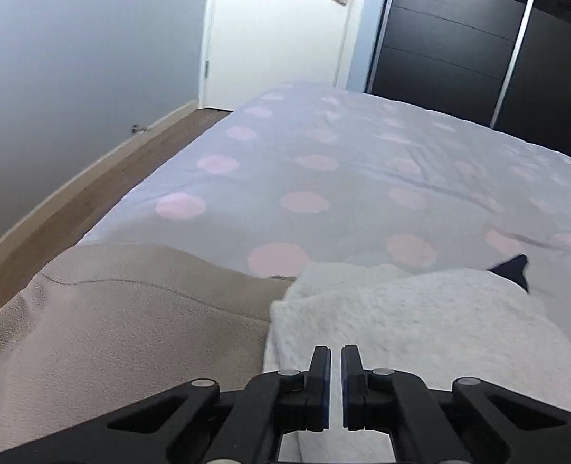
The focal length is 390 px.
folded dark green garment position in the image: not in frame
3D distance between the beige garment at (127, 331) and the surface at (116, 299): 3.1 cm
